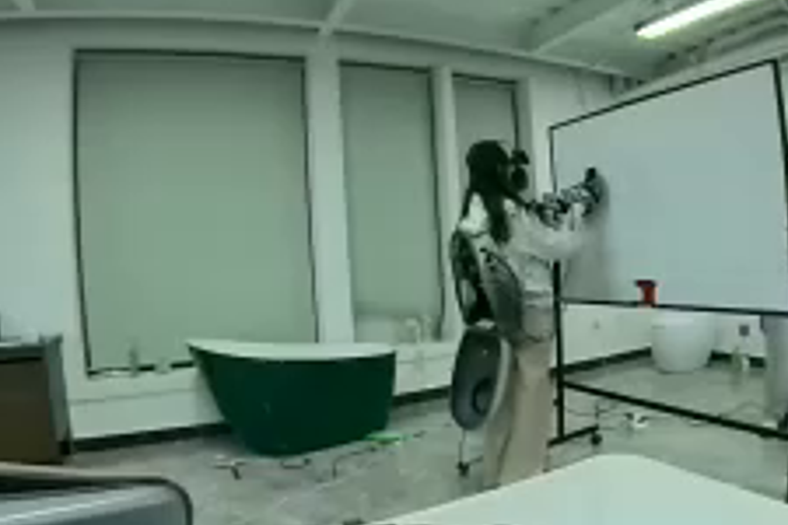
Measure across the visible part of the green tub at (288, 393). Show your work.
Physical span: about 124.9 cm
Opposite edges: (213, 396), (391, 403)
Span in the image = sqrt((391 - 213)^2 + (403 - 396)^2) = 178 px
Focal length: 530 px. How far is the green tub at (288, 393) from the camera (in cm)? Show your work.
Distance from the camera = focal length * physical span / span in the image = 530 * 124.9 / 178 = 371.9 cm
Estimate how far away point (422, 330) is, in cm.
475.9
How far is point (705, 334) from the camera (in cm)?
478.6
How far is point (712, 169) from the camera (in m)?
2.139
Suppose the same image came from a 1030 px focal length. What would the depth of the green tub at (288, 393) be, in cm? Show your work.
Distance from the camera = focal length * physical span / span in the image = 1030 * 124.9 / 178 = 722.7 cm
